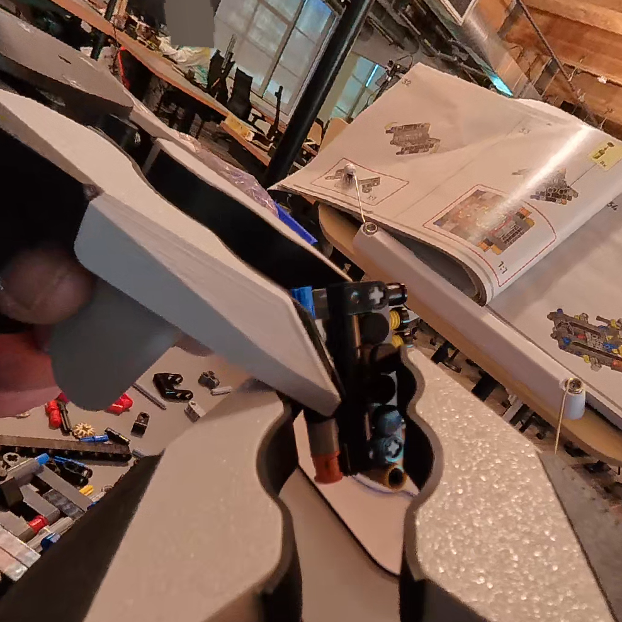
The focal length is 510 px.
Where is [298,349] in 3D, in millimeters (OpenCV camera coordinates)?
(-3, 10, 115)

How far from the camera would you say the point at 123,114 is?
0.177 metres

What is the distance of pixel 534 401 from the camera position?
1.077 ft

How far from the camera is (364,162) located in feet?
1.574

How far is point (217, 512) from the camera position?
78 millimetres

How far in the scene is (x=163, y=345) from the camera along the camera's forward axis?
124 mm

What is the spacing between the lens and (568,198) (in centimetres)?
38.8

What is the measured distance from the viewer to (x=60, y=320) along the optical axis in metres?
0.129

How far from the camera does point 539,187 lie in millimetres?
393

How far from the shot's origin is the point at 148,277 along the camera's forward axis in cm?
11.2

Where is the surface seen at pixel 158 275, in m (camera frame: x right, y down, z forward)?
(-0.031, -0.006, 0.111)

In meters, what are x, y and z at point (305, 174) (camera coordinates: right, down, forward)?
(-0.002, -0.118, 0.494)
